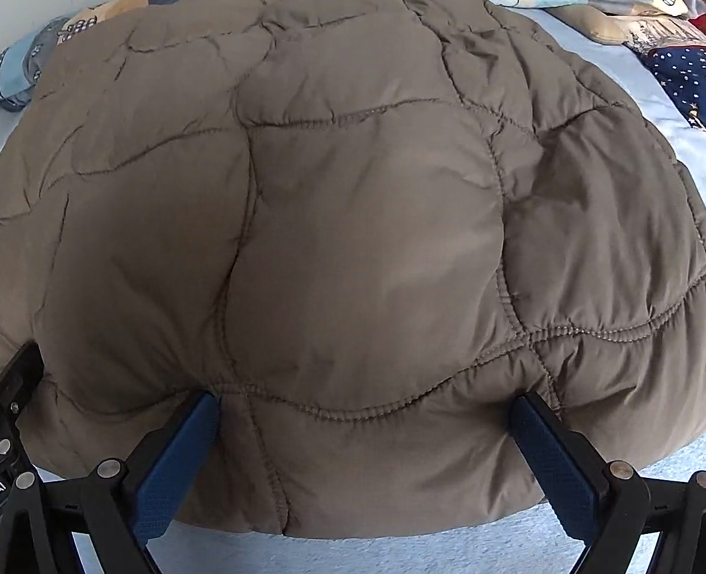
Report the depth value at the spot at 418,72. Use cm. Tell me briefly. Roughly 12.3 cm from the viewpoint.
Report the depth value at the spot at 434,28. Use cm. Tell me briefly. Roughly 14.8 cm from the viewpoint.
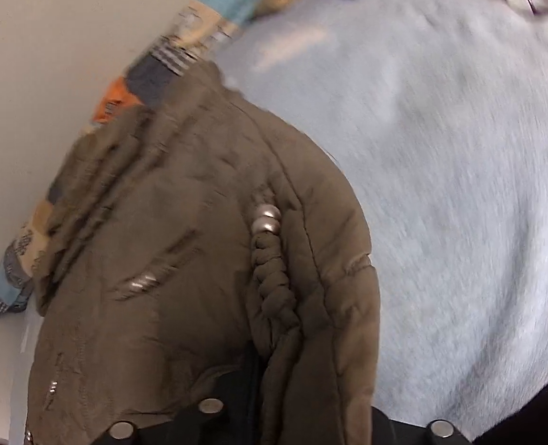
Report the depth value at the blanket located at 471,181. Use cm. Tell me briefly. Roughly 12.4 cm from the viewpoint.
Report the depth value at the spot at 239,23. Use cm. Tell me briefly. Roughly 65.1 cm from the viewpoint.
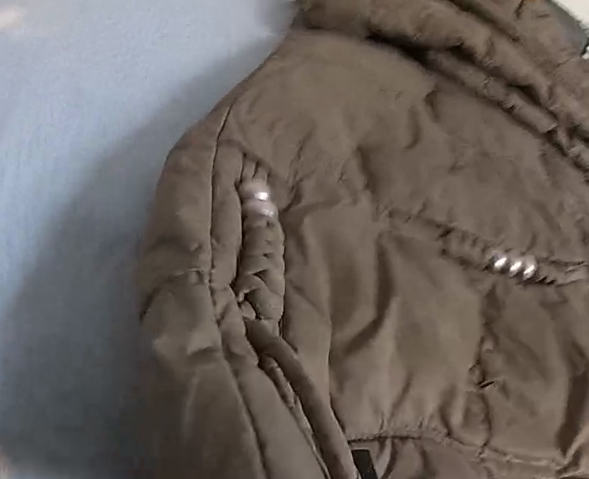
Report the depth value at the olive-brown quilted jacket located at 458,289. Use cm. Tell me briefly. Roughly 17.3 cm from the viewpoint.
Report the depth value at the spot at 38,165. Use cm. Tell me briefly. Roughly 18.1 cm from the viewpoint.
